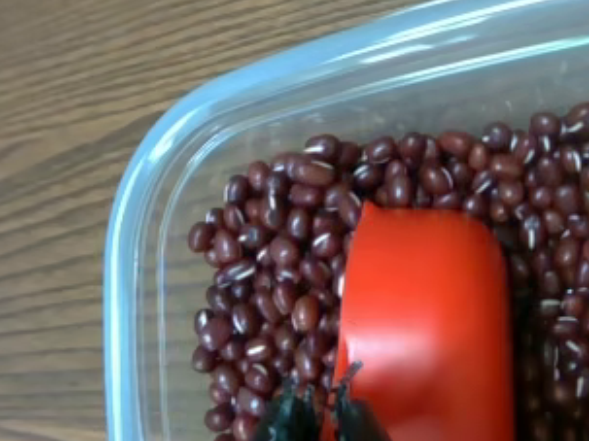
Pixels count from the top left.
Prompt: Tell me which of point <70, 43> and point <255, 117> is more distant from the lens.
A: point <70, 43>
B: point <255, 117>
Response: A

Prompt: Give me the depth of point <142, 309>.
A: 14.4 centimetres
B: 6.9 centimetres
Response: A

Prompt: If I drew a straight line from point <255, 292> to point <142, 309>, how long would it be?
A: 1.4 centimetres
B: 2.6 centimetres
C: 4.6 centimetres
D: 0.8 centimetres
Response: B

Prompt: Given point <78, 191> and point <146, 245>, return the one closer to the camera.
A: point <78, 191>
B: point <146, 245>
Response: B

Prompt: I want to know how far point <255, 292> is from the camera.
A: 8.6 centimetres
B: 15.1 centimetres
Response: B

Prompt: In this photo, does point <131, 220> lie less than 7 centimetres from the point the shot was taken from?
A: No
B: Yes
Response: A

